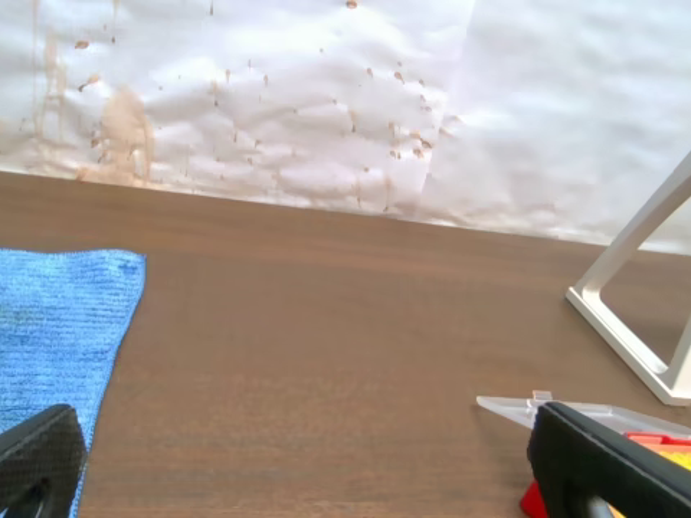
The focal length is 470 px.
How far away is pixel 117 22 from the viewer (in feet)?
1.614

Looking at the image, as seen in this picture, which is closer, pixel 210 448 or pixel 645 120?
pixel 210 448

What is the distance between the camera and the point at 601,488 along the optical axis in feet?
0.244

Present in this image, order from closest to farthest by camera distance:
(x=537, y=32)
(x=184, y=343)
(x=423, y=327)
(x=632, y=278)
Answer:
(x=184, y=343)
(x=423, y=327)
(x=537, y=32)
(x=632, y=278)

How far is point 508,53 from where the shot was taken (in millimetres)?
594

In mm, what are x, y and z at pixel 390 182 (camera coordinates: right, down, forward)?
(59, -104, 642)

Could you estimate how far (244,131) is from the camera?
22.54 inches

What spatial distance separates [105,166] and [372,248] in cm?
34.8

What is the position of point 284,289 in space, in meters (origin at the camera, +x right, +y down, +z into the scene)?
(-0.060, 0.030, 0.449)

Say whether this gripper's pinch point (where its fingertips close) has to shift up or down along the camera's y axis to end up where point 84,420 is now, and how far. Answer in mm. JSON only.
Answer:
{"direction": "down", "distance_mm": 64}

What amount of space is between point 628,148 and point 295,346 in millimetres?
576

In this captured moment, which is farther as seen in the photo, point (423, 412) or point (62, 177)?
point (62, 177)

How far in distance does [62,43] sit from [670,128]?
787mm

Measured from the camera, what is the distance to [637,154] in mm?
697

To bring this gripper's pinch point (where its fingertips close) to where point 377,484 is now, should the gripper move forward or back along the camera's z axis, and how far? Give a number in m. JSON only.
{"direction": "forward", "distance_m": 0.194}

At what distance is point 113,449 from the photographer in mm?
261

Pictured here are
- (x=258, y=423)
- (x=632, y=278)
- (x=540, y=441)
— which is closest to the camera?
(x=540, y=441)

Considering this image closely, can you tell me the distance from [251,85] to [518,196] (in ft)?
1.319

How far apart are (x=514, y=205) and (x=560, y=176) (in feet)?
0.236

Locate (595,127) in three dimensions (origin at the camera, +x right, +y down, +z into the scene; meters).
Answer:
(0.333, -0.177, 0.664)

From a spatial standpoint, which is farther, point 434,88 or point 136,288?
point 434,88

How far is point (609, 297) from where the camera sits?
600 millimetres

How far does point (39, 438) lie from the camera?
80 mm

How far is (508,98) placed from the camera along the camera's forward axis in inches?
24.42

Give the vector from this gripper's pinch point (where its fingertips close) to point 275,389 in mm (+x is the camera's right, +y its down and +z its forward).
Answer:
(-41, 59, 241)

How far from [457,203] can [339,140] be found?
0.196 m

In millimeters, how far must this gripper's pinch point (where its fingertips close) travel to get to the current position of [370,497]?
215
